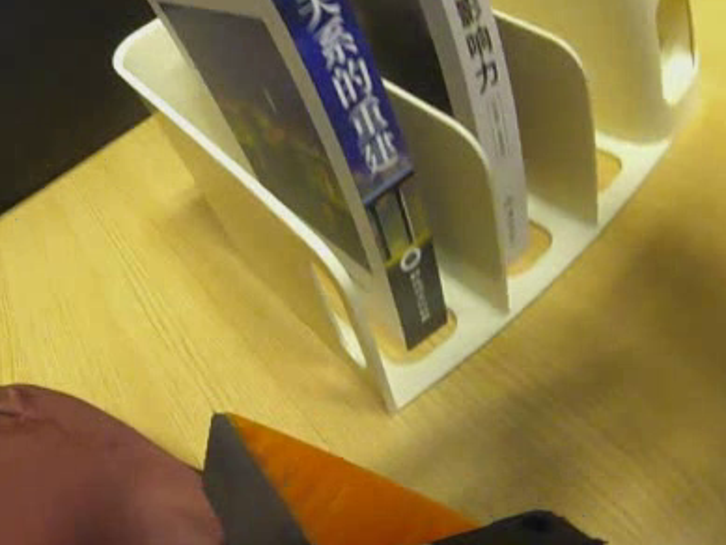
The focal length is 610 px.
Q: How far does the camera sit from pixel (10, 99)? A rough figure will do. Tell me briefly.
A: The distance between the lens and pixel (10, 99) is 52cm.
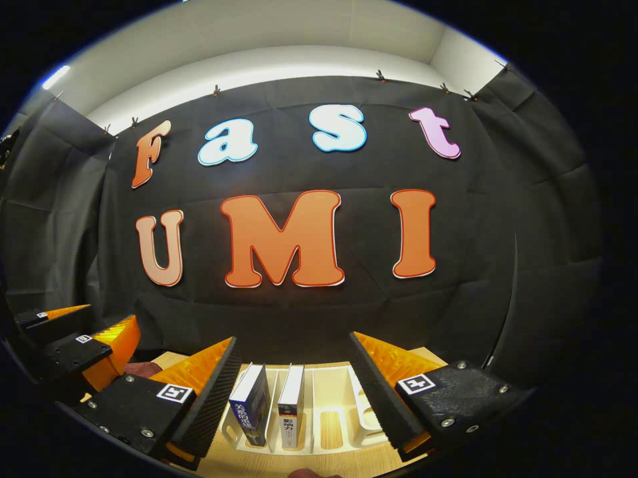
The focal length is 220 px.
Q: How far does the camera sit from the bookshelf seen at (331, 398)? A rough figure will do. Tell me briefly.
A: The distance between the lens and the bookshelf seen at (331, 398) is 35cm.
